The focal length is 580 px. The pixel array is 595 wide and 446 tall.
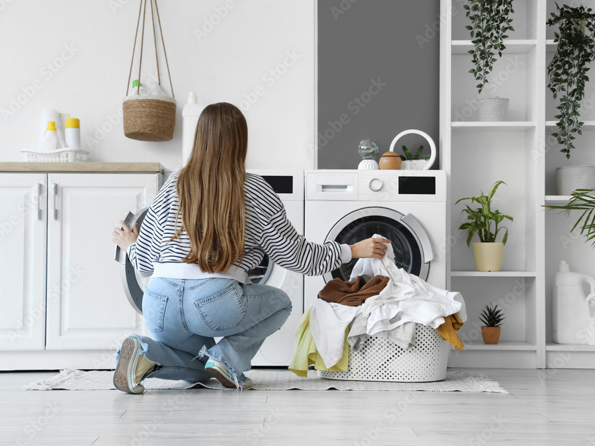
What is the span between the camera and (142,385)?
6.57 ft

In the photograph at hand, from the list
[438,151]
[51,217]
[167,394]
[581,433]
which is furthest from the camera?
[438,151]

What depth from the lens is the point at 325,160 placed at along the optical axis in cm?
316

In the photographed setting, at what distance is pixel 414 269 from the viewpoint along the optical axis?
267 cm

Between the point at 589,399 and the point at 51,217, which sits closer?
the point at 589,399

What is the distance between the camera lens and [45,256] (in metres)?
2.63

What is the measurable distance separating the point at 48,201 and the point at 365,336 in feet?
5.01

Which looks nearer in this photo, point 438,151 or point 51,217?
point 51,217

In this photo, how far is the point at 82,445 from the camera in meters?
1.37

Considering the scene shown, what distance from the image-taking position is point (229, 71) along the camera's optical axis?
10.6 feet

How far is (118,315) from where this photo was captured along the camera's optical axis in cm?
263

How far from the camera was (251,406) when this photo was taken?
179 centimetres

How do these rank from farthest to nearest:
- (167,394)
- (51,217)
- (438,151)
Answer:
(438,151) > (51,217) > (167,394)

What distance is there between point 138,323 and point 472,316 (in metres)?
1.70

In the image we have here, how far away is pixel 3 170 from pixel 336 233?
1.52 meters

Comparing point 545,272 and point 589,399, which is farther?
point 545,272

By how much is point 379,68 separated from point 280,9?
658mm

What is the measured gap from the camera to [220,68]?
128 inches

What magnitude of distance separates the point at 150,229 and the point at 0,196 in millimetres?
1023

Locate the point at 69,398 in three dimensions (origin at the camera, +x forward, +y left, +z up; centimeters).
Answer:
(194, 76, -59)

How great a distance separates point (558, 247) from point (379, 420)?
192cm

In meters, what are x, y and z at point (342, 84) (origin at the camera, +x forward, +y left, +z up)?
(3.16, -0.24, 0.75)

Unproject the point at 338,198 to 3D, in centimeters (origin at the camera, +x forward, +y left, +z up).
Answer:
(270, -19, 11)
